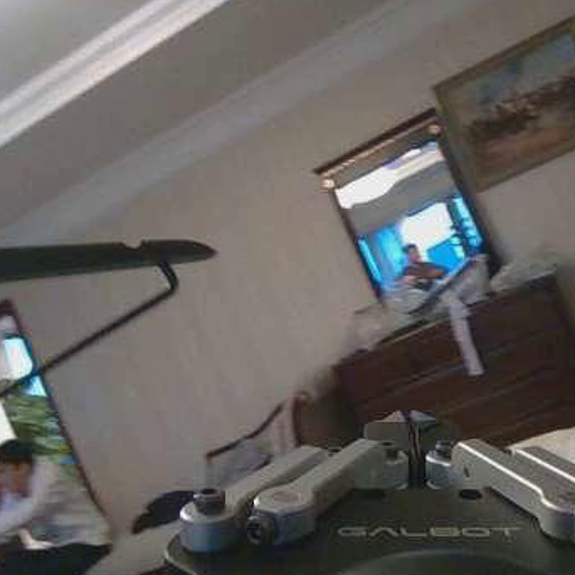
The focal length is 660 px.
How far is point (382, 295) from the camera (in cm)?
370.8
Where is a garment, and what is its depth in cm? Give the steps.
Location: (58, 511)
Endpoints: (40, 538), (44, 459)
Size in the image = sqrt((44 - 40)**2 + (538 - 459)**2) = 79 px
True size ~ 42.3 cm
Depth = focal length * true size / size in the image = 660 * 42.3 / 79 = 353.4 cm
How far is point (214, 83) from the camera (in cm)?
355.9
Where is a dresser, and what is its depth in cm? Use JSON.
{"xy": [540, 385], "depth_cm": 309.6}
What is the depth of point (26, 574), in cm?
331.0
